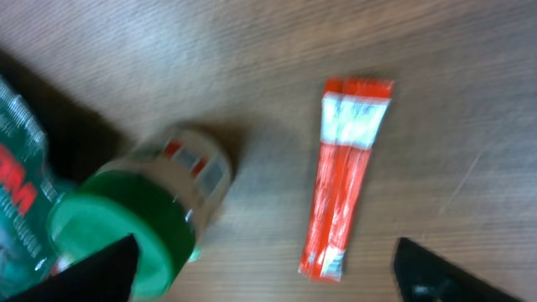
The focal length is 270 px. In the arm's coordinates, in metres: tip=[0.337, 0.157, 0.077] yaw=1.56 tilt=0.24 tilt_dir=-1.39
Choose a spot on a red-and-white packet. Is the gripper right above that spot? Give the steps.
Red-and-white packet: pixel (355, 97)
Spot straight below the gripper: (299, 143)
Offset right in the picture ≈ 0.028 m
Offset up in the picture ≈ 0.034 m
Picture right, in the arm's axes = (cos(yaw), sin(yaw)) = (cos(1.56), sin(1.56)) = (0.011, 1.000)
Picture up, in the arm's axes = (-sin(yaw), cos(yaw)) = (-1.000, 0.011)
Move = offset right * picture right + offset up * picture up = 0.028 * (0.011, 1.000) + 0.034 * (-1.000, 0.011) = (-0.034, 0.028) m
Target = tip + move = (0.337, 0.157) + (-0.034, 0.028) = (0.303, 0.185) m
Length of the move = sqrt((-0.034)^2 + 0.028^2) = 0.044 m
Lined up (within 0.02 m)? 0.044 >= 0.02, so no
